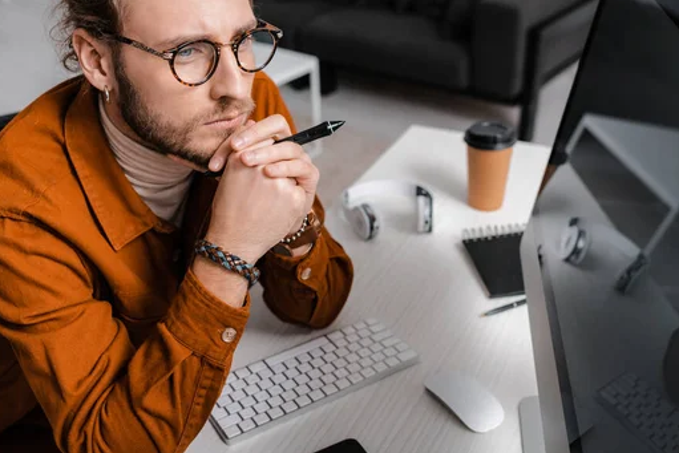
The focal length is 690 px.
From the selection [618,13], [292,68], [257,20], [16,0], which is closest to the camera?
[618,13]

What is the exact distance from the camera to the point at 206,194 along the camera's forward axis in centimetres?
105

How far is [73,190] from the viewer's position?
92 centimetres

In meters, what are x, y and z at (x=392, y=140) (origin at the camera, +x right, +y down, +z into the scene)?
(0.24, -0.39, 3.07)

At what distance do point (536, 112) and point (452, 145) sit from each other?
1.55 m

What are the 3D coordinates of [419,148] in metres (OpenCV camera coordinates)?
(0.19, -0.18, 1.60)

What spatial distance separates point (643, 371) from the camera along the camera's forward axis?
57 cm

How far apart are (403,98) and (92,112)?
2.61 m

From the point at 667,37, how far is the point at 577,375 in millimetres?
350

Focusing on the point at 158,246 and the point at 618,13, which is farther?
the point at 158,246

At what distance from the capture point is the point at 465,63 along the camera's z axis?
9.69 ft

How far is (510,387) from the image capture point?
965mm

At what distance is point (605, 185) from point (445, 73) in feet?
7.75

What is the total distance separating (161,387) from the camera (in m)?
0.83

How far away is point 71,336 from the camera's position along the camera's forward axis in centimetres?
84

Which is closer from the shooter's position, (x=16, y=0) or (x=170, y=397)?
(x=170, y=397)

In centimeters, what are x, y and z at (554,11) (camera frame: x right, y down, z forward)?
(92, -92, 289)

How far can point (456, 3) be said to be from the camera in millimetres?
3064

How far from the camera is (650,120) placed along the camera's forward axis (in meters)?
0.64

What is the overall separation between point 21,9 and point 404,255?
192 inches

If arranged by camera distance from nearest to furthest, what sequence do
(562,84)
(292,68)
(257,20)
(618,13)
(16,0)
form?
(618,13) < (257,20) < (292,68) < (562,84) < (16,0)

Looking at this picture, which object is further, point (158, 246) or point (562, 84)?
point (562, 84)

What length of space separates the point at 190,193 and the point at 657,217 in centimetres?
71
